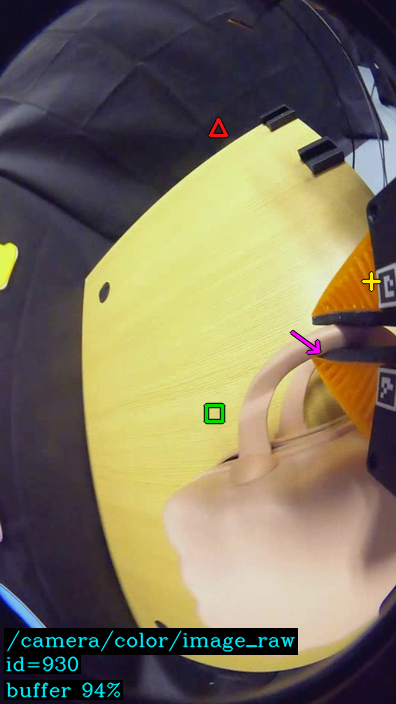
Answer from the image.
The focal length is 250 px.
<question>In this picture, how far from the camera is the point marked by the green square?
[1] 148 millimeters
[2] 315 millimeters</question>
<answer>[2]</answer>
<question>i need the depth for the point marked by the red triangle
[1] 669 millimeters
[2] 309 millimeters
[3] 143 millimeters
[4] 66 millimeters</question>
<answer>[1]</answer>
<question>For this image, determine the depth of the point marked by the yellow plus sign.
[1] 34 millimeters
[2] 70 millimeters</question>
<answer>[2]</answer>
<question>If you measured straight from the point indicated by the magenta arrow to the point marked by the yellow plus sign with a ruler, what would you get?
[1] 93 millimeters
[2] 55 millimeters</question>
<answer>[2]</answer>
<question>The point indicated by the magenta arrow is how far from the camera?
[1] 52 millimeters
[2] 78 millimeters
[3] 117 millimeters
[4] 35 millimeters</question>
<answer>[3]</answer>
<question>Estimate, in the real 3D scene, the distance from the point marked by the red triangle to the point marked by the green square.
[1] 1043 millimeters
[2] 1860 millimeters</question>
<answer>[1]</answer>
